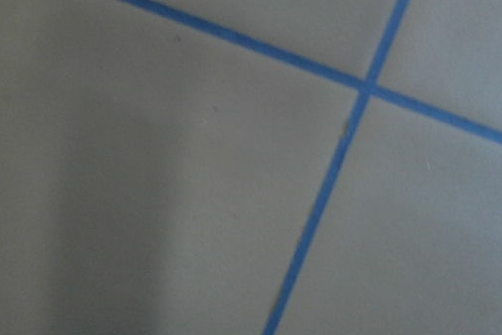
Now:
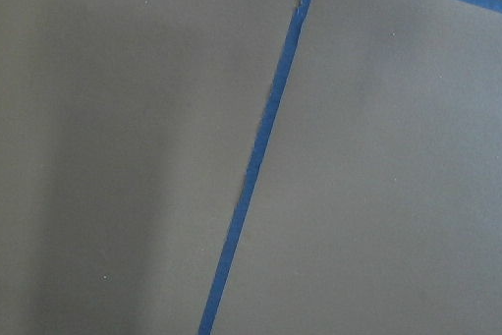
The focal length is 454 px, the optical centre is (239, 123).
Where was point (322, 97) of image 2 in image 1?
[360, 219]
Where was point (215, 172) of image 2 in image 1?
[256, 281]
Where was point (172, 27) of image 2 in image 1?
[227, 146]
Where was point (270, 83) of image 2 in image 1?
[314, 202]
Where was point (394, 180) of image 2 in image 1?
[420, 298]
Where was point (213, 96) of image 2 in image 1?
[260, 211]
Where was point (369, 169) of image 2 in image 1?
[398, 287]
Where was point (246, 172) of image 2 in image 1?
[284, 283]
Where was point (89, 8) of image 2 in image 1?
[152, 123]
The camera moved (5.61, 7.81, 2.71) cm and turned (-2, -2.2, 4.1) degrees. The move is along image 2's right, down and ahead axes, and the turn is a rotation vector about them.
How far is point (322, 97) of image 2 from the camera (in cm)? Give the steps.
In image 1: (360, 219)
Lens distortion: small
With the camera's turn undone = (360, 219) rotated by (2, 2.2, -4.1) degrees = (384, 194)
Disparity in y = 194 - 97 = 97 px
Pixels from centre = 194 - 123 = 71 px
Depth = (focal length · move down - pixels from centre · move ahead) / disparity = (454 · 7.81 - 71 · 2.71) / 97 = (3545.74 - 192.41) / 97 = 3353.33 / 97 = 34.6 cm
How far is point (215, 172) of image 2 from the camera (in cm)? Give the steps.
In image 1: (256, 281)
Lens distortion: small
With the camera's turn undone = (256, 281) rotated by (2, 2.2, -4.1) degrees = (284, 262)
Disparity in y = 262 - 172 = 90 px
Pixels from centre = 262 - 123 = 139 px
Depth = (focal length · move down - pixels from centre · move ahead) / disparity = (454 · 7.81 - 139 · 2.71) / 90 = (3545.74 - 376.69) / 90 = 3169.05 / 90 = 35.2 cm
